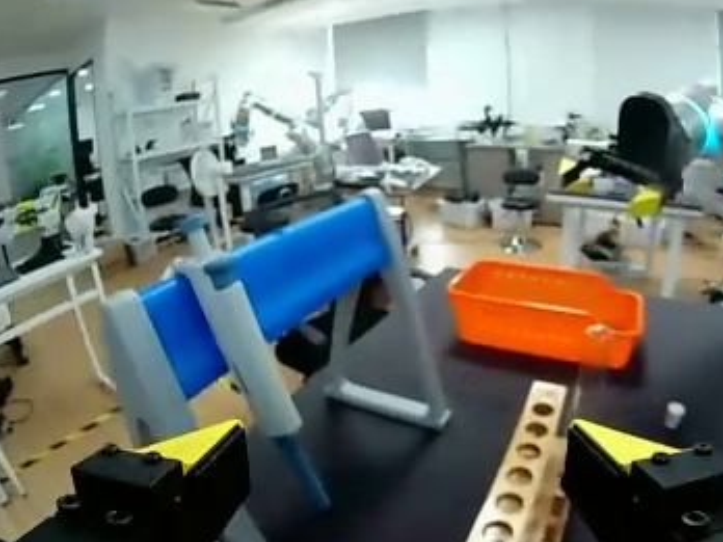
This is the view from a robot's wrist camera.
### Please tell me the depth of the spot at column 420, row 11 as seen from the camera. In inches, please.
Around 200.0 in.

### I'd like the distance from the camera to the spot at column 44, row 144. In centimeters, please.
Around 430.7 cm.

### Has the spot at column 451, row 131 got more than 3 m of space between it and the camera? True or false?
True.

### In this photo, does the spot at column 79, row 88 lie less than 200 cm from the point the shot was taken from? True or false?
False.

